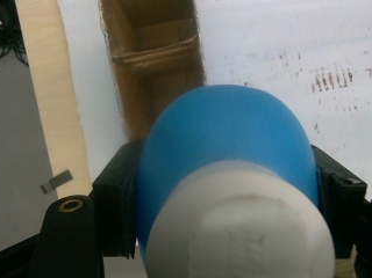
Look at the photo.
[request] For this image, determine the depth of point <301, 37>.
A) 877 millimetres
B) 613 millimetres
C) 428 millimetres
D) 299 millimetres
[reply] C) 428 millimetres
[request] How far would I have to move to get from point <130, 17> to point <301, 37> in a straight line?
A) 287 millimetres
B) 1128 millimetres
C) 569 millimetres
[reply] A) 287 millimetres
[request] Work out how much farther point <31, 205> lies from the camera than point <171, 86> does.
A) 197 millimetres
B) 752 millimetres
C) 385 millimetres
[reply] B) 752 millimetres
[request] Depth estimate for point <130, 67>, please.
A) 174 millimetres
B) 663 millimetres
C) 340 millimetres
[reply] C) 340 millimetres
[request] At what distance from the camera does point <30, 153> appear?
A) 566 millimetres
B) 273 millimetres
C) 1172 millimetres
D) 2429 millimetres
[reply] C) 1172 millimetres
